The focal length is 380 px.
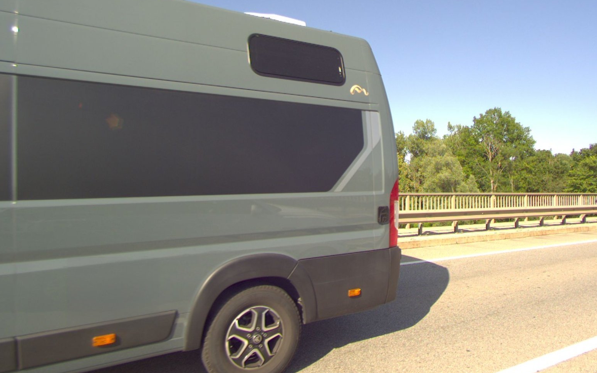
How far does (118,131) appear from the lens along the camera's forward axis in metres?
2.36

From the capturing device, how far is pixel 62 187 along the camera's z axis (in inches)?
88.2

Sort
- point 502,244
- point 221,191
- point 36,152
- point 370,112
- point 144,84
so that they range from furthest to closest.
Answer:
1. point 502,244
2. point 370,112
3. point 221,191
4. point 144,84
5. point 36,152

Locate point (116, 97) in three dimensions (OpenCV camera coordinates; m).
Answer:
(-1.09, -0.52, 2.36)

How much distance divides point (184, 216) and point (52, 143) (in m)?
0.81

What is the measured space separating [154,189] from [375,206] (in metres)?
1.72

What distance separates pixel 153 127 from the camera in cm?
248

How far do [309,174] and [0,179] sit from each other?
181cm

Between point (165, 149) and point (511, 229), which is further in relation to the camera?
point (511, 229)

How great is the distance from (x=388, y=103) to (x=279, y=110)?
41.7 inches

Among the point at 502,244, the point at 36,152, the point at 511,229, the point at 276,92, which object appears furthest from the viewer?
the point at 511,229

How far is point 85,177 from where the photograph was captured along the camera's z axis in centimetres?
227

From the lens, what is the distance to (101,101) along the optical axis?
2359mm

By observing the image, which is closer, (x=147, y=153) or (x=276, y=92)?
(x=147, y=153)

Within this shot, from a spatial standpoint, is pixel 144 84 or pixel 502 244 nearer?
pixel 144 84

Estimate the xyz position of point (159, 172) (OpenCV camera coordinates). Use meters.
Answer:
(-0.88, -0.09, 2.48)

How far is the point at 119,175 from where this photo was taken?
2338mm

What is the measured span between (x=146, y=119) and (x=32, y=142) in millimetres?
589

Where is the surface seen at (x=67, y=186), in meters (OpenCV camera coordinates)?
(-1.30, 0.00, 2.26)

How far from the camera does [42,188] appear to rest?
2.19m

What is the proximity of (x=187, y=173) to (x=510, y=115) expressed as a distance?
82813mm

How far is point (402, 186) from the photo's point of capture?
3.35 m

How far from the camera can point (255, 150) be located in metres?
2.68
